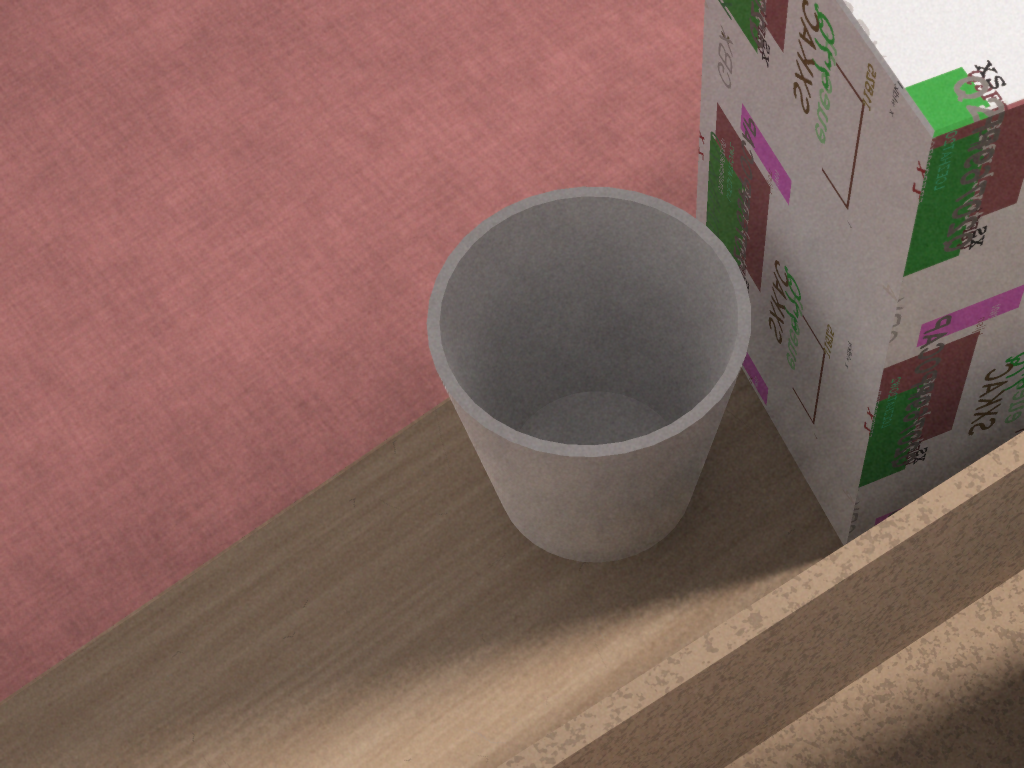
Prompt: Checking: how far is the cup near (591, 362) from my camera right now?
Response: about 48.6 centimeters

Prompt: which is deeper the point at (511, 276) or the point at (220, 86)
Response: the point at (220, 86)

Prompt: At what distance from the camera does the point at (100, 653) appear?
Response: about 46.8 centimeters

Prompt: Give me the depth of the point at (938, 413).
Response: about 42.5 centimeters

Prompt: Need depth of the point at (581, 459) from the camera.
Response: about 40.4 centimeters

